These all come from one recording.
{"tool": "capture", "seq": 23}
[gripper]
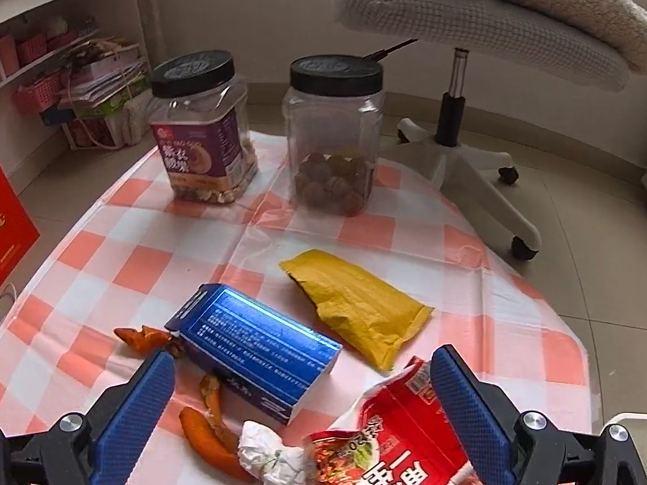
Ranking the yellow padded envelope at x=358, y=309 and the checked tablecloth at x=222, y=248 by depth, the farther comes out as the checked tablecloth.
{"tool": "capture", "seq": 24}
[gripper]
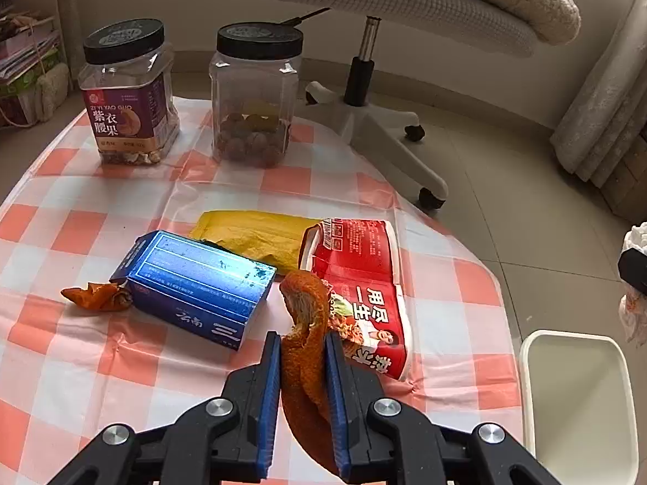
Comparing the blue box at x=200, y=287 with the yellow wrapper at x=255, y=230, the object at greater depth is the yellow wrapper.
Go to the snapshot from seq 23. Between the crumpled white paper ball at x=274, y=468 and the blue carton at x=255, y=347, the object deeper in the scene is the blue carton.
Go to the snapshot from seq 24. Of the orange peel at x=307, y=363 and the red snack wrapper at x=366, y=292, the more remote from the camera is the red snack wrapper.
